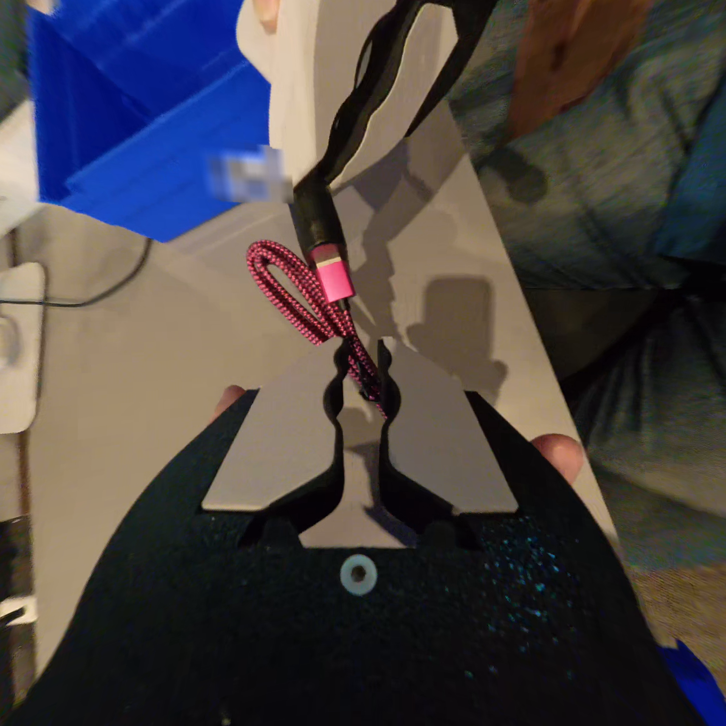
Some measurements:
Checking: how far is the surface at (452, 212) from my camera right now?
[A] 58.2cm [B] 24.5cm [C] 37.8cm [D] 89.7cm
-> [B]
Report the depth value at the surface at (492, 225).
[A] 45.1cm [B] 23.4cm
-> [B]
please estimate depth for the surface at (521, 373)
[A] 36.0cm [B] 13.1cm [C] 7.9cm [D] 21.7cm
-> [D]
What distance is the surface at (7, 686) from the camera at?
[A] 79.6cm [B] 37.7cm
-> [B]
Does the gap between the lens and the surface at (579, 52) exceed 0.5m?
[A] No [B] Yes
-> [B]
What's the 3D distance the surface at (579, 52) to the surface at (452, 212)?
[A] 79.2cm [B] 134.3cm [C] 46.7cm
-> [A]
